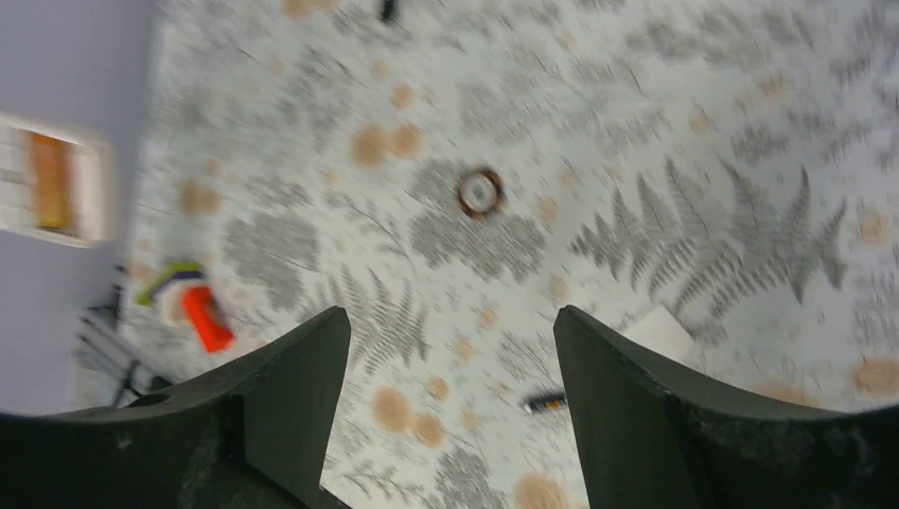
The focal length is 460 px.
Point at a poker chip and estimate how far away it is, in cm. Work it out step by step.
Pixel: (478, 185)
Edge pixels: (460, 203), (501, 183)
Size in pixels = sqrt((501 - 460)**2 + (203 - 183)**2) = 46 px
True size ~ 3.6 cm
Depth = focal length * true size / size in pixels = 460 * 3.6 / 46 = 36.0 cm
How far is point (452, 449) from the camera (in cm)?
38.2
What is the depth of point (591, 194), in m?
0.321
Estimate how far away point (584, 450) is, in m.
0.119
